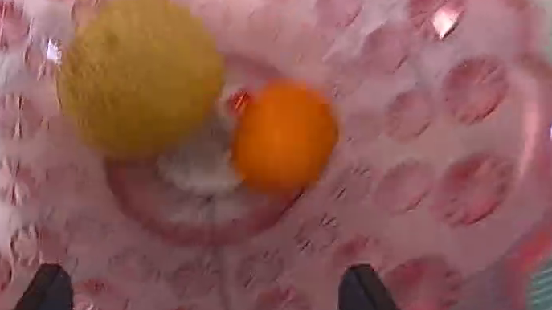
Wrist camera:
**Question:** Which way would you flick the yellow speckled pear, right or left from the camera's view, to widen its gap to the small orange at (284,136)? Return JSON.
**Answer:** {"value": "left"}

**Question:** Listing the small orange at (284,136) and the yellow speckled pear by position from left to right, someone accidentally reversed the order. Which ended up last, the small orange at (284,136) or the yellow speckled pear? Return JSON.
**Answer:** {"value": "the yellow speckled pear"}

